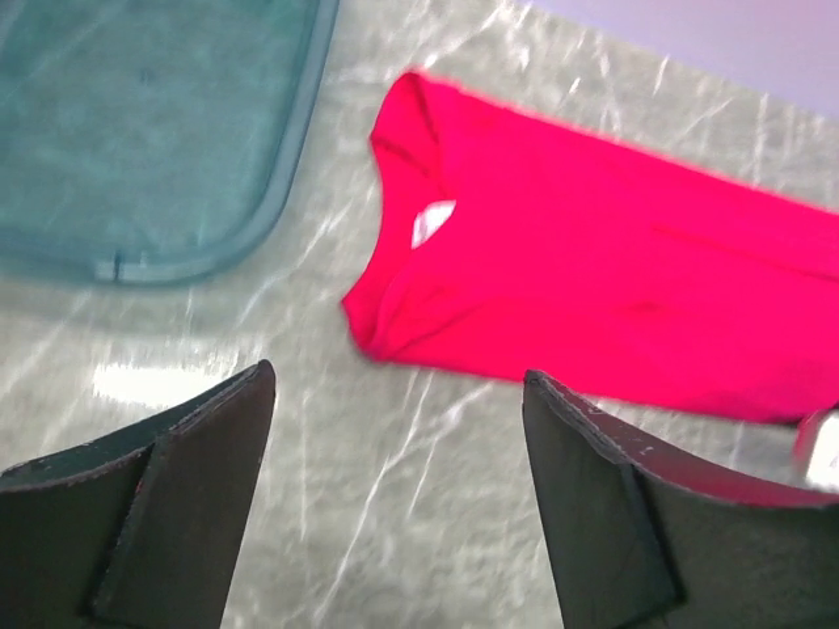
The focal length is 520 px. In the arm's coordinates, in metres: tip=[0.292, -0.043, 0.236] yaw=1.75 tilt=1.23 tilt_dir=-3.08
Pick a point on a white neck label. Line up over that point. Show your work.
White neck label: at (430, 224)
Where the gripper would land: (305, 443)
Offset right in the image ≈ 0.085 m
Offset up in the image ≈ 0.177 m
Image right, in the arm's axes = (cos(yaw), sin(yaw)) = (cos(1.75), sin(1.75)) = (-0.178, 0.984)
Image up, in the arm's axes = (-sin(yaw), cos(yaw)) = (-0.984, -0.178)
Move = offset right × image right + offset up × image up = 0.085 × (-0.178, 0.984) + 0.177 × (-0.984, -0.178) = (-0.189, 0.052) m
New position = tip + move = (0.292, -0.043) + (-0.189, 0.052) = (0.103, 0.009) m
Distance to move = √((-0.189)² + 0.052²) = 0.196 m
Lined up already (within 0.02 m)? 0.196 ≥ 0.02, so no
